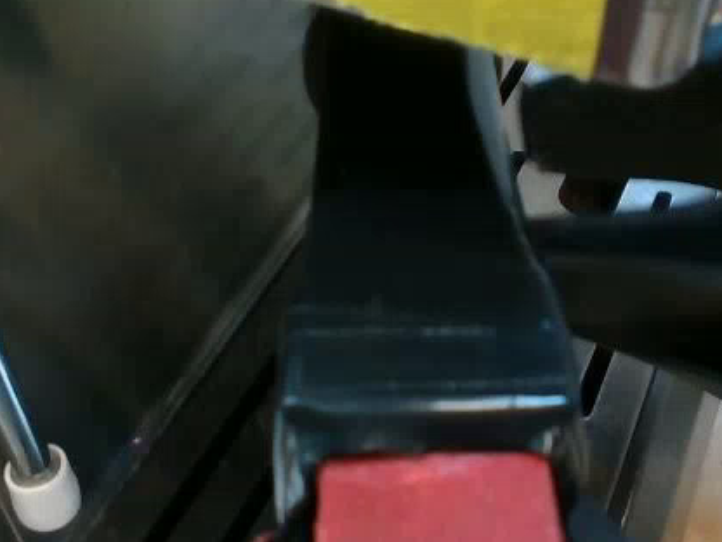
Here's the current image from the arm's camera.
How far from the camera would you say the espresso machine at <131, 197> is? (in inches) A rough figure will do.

9 in.

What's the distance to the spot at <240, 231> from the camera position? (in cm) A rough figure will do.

28 cm.

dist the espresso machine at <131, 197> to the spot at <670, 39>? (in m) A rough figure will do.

0.16 m.

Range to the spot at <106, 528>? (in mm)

241 mm.

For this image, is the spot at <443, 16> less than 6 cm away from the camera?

No.

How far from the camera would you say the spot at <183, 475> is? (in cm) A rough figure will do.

25 cm.

